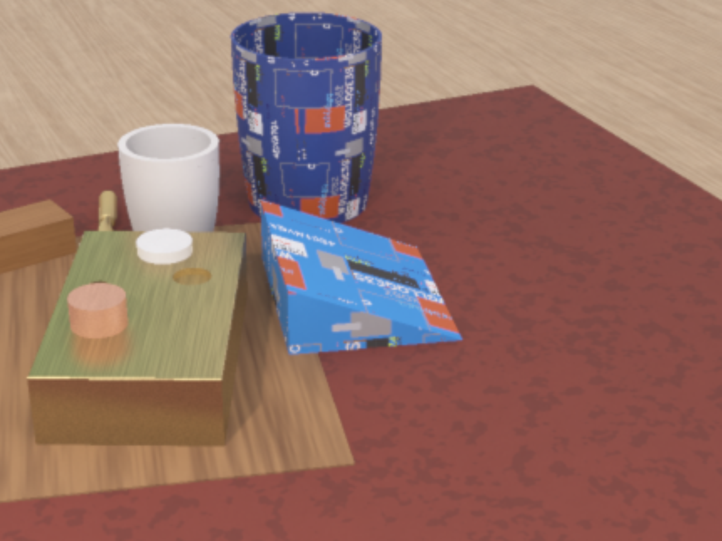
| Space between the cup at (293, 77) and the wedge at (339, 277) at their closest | 0.03 meters |
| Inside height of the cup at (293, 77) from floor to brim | 0.10 meters |
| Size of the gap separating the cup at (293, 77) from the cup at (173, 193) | 0.03 meters |
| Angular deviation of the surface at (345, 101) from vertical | 2 degrees |
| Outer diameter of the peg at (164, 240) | 0.03 meters |
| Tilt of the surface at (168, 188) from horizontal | 88 degrees |
